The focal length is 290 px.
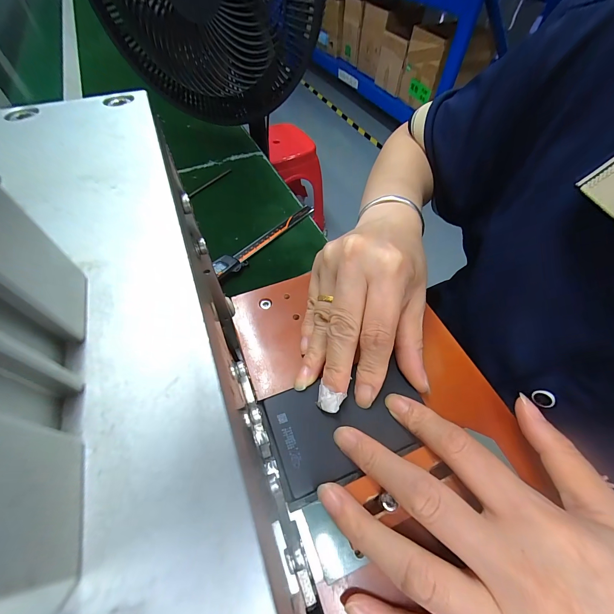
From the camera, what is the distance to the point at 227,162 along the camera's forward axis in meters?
0.53

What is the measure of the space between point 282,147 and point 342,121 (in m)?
1.34

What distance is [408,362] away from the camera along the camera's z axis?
17.7 centimetres

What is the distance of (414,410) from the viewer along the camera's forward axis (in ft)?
0.52

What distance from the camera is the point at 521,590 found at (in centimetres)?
10.3

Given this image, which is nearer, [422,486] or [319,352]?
[422,486]

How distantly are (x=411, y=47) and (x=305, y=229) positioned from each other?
1.87 metres

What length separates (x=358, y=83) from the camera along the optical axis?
6.618 feet

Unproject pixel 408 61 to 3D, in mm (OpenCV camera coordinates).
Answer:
(572, -1385, 1638)

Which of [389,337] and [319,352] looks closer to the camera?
[389,337]

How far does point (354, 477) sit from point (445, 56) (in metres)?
1.98

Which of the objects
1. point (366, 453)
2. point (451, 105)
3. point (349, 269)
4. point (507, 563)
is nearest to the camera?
point (507, 563)

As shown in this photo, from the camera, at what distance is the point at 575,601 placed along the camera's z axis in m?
0.10

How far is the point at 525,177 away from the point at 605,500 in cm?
19.8

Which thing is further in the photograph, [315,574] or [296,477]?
[296,477]

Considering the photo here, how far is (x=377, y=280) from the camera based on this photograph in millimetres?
158

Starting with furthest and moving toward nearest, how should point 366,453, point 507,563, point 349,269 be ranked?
point 349,269
point 366,453
point 507,563

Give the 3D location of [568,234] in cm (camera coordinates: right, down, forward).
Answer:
(15.3, -4.3, 17.1)

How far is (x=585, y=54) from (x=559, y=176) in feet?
0.21

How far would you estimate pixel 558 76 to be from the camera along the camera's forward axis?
0.18m

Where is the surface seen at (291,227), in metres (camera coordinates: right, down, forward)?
(-0.023, -0.117, 0.426)

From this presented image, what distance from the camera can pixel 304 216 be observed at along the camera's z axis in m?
0.44

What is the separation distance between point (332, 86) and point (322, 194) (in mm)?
1421
